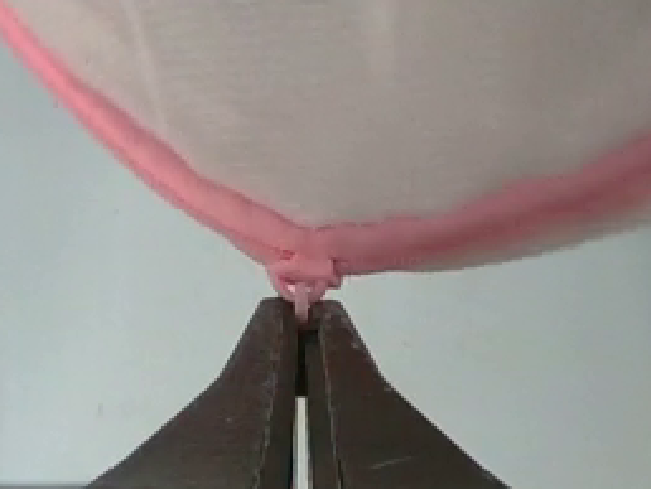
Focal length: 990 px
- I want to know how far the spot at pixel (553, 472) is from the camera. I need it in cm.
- 28 cm, roughly.
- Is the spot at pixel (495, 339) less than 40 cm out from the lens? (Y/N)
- Y.
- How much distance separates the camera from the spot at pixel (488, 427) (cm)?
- Its depth is about 29 cm.
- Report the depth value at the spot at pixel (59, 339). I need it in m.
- Its depth is about 0.40 m.
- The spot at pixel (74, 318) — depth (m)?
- Its depth is about 0.40 m.
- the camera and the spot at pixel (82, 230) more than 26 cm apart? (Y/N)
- Y.
